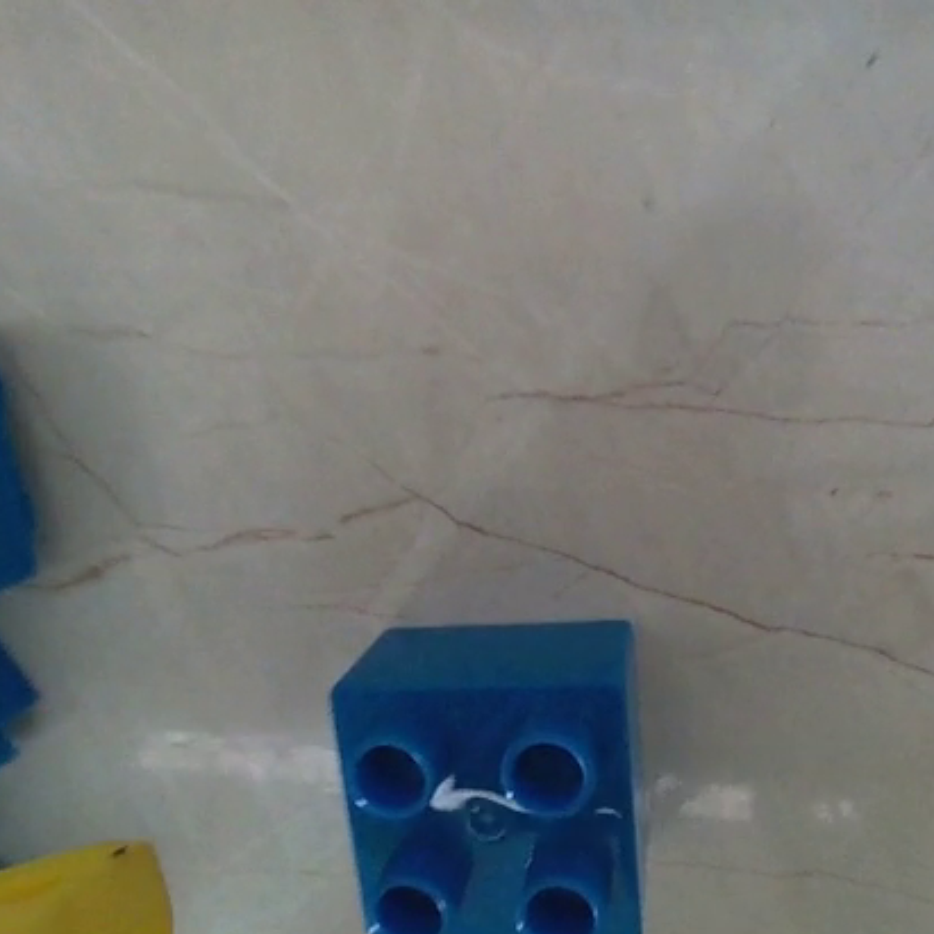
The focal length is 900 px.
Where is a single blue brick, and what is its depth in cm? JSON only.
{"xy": [489, 785], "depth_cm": 9.5}
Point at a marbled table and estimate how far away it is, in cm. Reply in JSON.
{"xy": [848, 342], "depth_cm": 9.6}
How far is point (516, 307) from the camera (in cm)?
10.0
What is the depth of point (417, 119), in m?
0.097
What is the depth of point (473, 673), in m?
0.096
